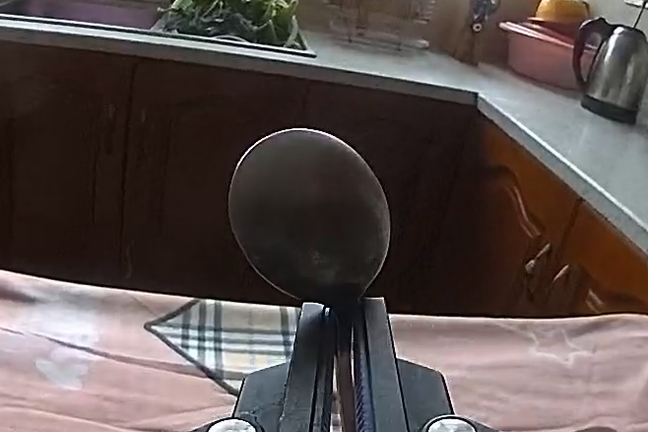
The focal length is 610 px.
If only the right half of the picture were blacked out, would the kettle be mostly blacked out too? yes
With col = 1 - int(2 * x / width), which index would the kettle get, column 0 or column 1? column 0
